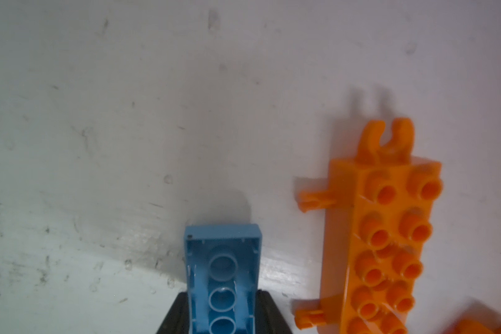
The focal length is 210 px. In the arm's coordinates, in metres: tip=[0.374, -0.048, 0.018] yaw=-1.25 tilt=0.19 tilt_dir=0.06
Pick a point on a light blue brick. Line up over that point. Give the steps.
Light blue brick: at (222, 265)
Spot straight below the gripper: (222, 305)
Offset right in the image ≈ 0.000 m
Offset up in the image ≈ 0.019 m
Image right, in the arm's axes = (cos(yaw), sin(yaw)) = (cos(-1.25), sin(-1.25)) = (0.315, -0.949)
Image up, in the arm's axes = (-sin(yaw), cos(yaw)) = (0.949, 0.315)
Move = offset right * image right + offset up * image up = 0.000 * (0.315, -0.949) + 0.019 * (0.949, 0.315) = (0.018, 0.006) m
Target = tip + move = (0.374, -0.048) + (0.018, 0.006) = (0.392, -0.042) m
Length of the move = sqrt(0.018^2 + 0.006^2) = 0.019 m
Lined up already (within 0.02 m)? 0.019 < 0.02, so yes
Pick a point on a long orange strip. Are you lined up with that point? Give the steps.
Long orange strip: at (382, 258)
Spot straight below the gripper: (222, 305)
Offset right in the image ≈ 0.067 m
Offset up in the image ≈ 0.023 m
Image right, in the arm's axes = (cos(yaw), sin(yaw)) = (cos(-1.25), sin(-1.25)) = (0.315, -0.949)
Image up, in the arm's axes = (-sin(yaw), cos(yaw)) = (0.949, 0.315)
Move = offset right * image right + offset up * image up = 0.067 * (0.315, -0.949) + 0.023 * (0.949, 0.315) = (0.043, -0.056) m
Target = tip + move = (0.374, -0.048) + (0.043, -0.056) = (0.417, -0.104) m
Length of the move = sqrt(0.043^2 + (-0.056)^2) = 0.071 m
Lined up (within 0.02 m)? 0.071 >= 0.02, so no
